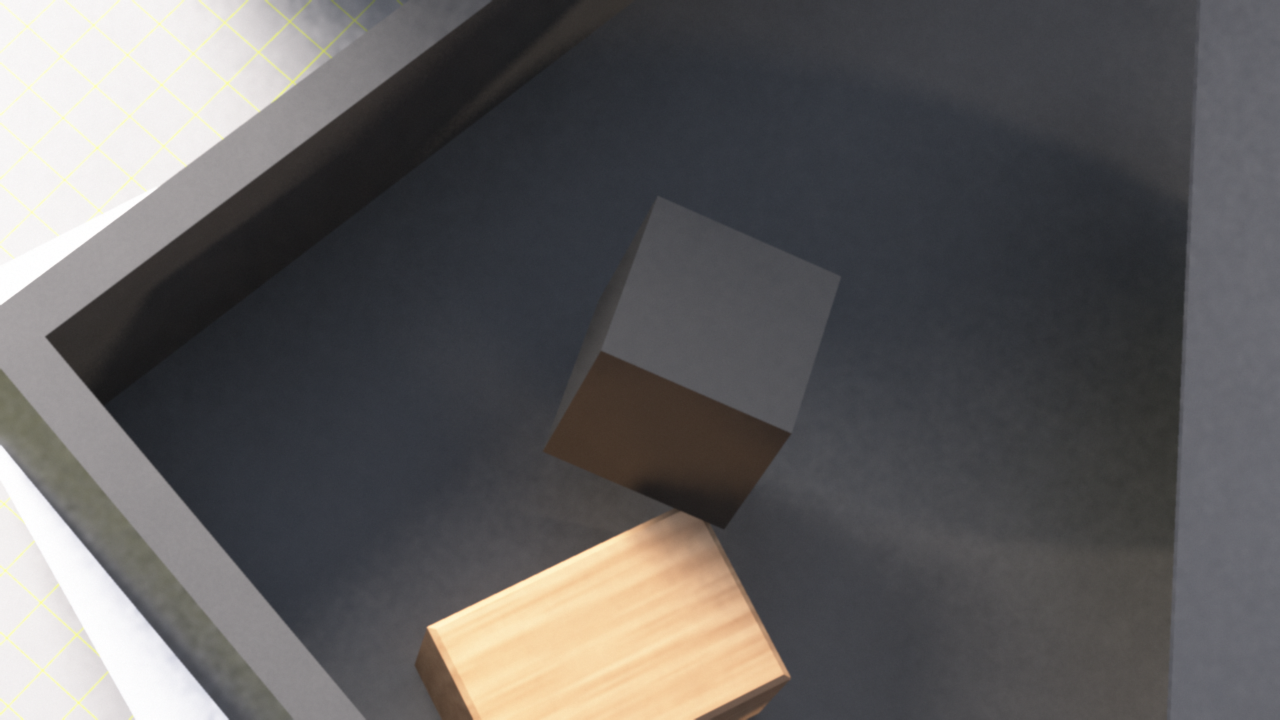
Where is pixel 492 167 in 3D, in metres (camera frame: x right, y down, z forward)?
(-0.031, -0.040, 0.683)

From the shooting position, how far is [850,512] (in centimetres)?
67.2

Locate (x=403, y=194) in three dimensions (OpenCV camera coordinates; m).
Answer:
(-0.049, -0.035, 0.678)

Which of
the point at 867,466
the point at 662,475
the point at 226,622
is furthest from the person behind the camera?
the point at 867,466

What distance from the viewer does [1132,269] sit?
27.36 inches

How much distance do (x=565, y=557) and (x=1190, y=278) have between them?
0.143 metres

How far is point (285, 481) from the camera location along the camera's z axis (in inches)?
25.90

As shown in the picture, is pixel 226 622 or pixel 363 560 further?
pixel 363 560

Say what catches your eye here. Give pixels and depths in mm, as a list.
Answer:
- cube [693, 364]: 595 mm

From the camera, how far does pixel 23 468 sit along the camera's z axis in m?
0.650

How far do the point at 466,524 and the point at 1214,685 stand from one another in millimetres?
157

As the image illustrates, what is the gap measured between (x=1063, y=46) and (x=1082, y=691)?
0.142m

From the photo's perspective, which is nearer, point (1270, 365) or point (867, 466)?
point (1270, 365)

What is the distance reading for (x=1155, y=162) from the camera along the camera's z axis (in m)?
0.703

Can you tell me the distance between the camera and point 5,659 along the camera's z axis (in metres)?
0.644

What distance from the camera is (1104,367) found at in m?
0.688

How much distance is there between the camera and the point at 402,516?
65.9 cm

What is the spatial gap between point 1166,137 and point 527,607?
0.188 metres
